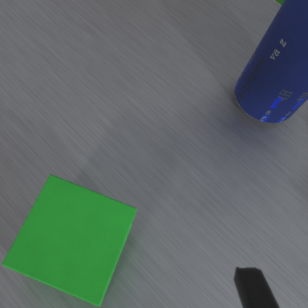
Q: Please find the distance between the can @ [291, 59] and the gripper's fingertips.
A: ~18.7 centimetres
